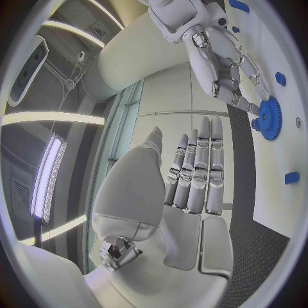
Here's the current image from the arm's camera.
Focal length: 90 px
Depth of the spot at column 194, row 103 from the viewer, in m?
1.01 m.
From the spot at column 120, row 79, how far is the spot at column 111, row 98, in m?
0.58 m.
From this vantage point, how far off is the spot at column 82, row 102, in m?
1.17 m.
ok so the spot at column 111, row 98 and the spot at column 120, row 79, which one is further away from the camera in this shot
The spot at column 111, row 98.
